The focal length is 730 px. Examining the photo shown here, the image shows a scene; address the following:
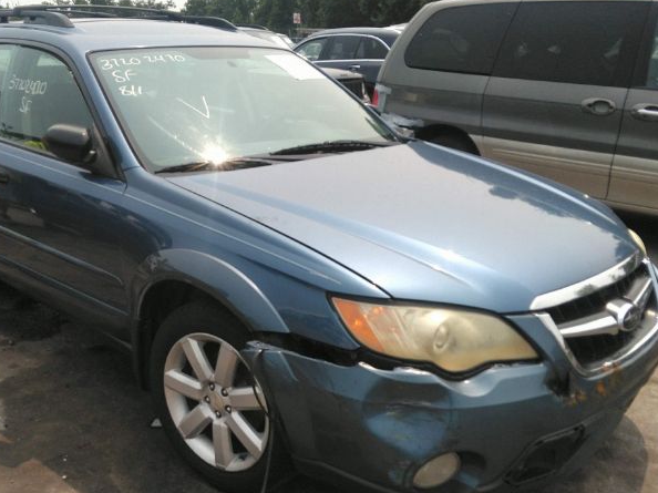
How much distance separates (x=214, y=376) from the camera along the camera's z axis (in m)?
2.45

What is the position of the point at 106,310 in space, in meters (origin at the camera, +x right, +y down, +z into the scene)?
(-0.92, 0.26, 2.94)

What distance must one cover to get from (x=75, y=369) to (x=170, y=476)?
3.74 feet

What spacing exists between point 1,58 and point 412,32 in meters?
3.71

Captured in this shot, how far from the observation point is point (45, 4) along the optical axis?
15.3ft

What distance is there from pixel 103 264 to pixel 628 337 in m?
1.94

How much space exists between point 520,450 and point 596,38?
4187mm

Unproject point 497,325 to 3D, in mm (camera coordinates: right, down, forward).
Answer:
(476, 224, 2090)

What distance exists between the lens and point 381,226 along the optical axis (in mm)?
2411

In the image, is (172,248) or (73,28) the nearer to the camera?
(172,248)

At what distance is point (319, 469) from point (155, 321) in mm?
924

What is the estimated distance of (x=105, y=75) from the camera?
307cm

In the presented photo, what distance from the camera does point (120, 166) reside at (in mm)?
2824

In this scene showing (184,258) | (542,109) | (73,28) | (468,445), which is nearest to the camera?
(468,445)

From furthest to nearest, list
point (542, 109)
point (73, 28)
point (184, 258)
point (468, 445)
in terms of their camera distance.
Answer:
point (542, 109), point (73, 28), point (184, 258), point (468, 445)

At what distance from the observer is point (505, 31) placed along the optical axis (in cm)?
589

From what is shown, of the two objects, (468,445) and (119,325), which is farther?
(119,325)

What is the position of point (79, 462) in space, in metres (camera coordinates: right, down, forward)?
(-0.98, 0.85, 2.77)

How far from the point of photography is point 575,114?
5.46 metres

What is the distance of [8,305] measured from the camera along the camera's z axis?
4.41 metres

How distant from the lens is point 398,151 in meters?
3.35

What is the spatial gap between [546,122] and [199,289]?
12.8 feet

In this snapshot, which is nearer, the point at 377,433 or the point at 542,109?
the point at 377,433
